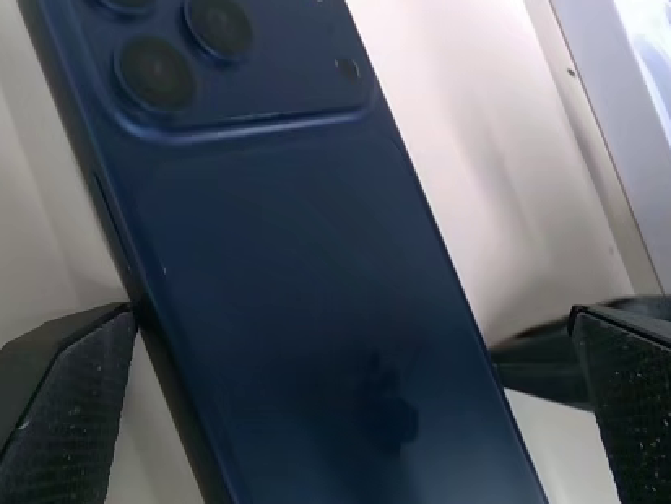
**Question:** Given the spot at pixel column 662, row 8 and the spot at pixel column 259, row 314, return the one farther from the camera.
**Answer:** The spot at pixel column 662, row 8.

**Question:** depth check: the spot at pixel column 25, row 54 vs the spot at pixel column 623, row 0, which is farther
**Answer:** The spot at pixel column 623, row 0.

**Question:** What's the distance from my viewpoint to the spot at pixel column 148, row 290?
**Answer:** 94 mm.

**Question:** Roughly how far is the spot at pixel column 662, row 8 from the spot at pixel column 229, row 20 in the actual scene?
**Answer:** 261 mm.

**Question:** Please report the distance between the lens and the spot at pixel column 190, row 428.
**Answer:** 93 mm.

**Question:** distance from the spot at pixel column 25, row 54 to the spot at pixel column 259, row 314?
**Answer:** 60 mm.

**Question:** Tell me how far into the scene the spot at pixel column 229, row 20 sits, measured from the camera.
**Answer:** 119 mm.

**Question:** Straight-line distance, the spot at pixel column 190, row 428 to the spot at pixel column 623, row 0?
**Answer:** 253 mm.

